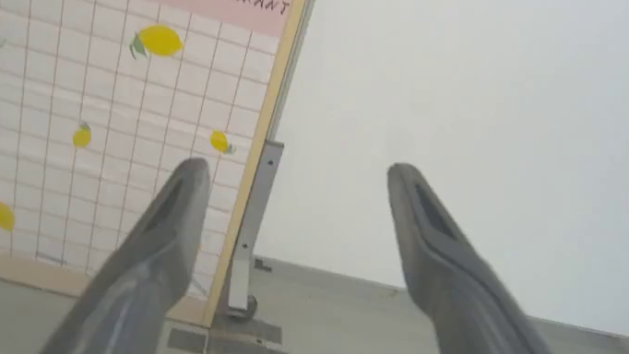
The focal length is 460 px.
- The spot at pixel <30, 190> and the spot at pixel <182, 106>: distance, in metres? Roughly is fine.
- 0.33 metres
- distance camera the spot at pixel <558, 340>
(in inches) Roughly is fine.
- Roughly 50 inches.
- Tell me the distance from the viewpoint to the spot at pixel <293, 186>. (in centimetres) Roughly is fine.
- Roughly 103 centimetres.
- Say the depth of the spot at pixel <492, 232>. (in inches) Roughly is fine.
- I'd say 44 inches.
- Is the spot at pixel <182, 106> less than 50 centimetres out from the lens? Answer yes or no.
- no
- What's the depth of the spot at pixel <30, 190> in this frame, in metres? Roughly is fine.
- The depth is 0.80 metres.
